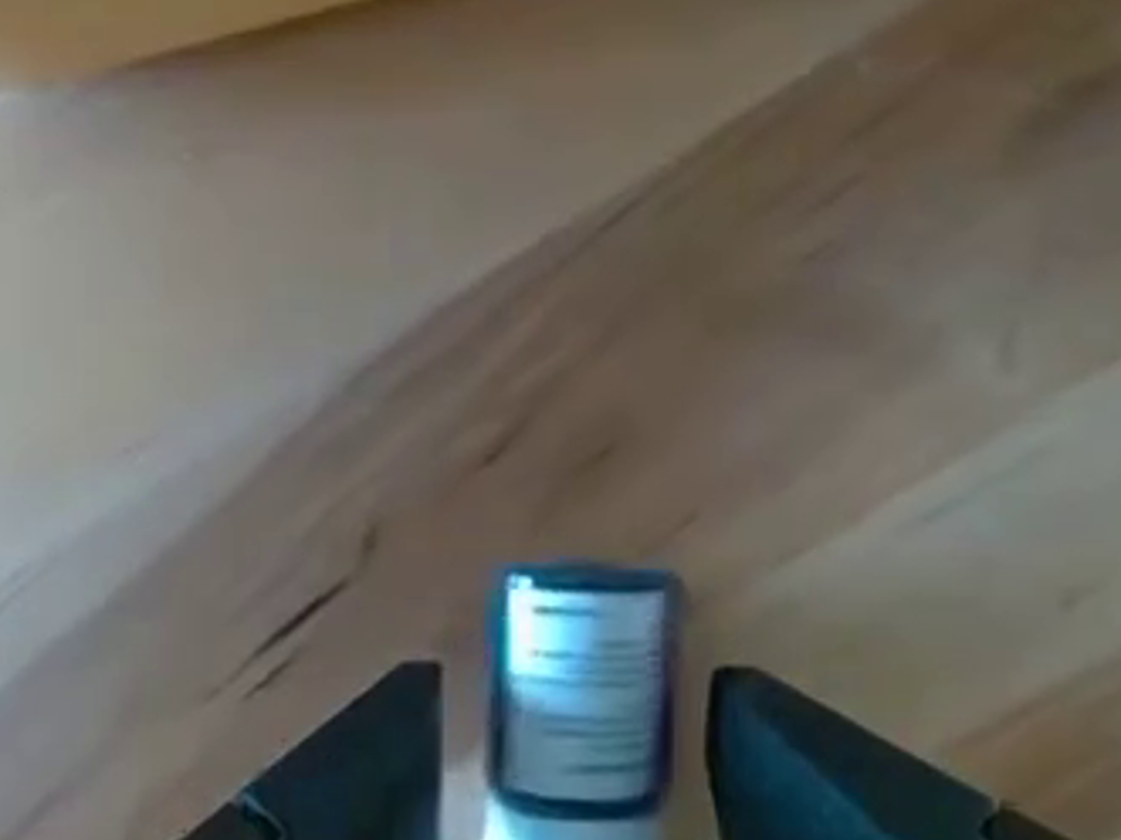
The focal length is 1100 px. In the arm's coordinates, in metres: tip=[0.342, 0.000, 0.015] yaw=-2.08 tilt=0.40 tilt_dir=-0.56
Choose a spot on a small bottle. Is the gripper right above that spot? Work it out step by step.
Small bottle: at (587, 628)
Where the gripper would land: (593, 721)
Offset right in the image: about -0.001 m
Offset up in the image: about 0.010 m
Image right, in the arm's axes = (cos(yaw), sin(yaw)) = (cos(-2.08), sin(-2.08)) = (-0.487, -0.873)
Image up, in the arm's axes = (-sin(yaw), cos(yaw)) = (0.873, -0.487)
Move = offset right * image right + offset up * image up = -0.001 * (-0.487, -0.873) + 0.010 * (0.873, -0.487) = (0.009, -0.004) m
Goal = tip + move = (0.342, 0.000) + (0.009, -0.004) = (0.351, -0.004) m
Distance to move = sqrt(0.009^2 + (-0.004)^2) = 0.010 m
Lined up (within 0.02 m)? 0.010 < 0.02, so yes
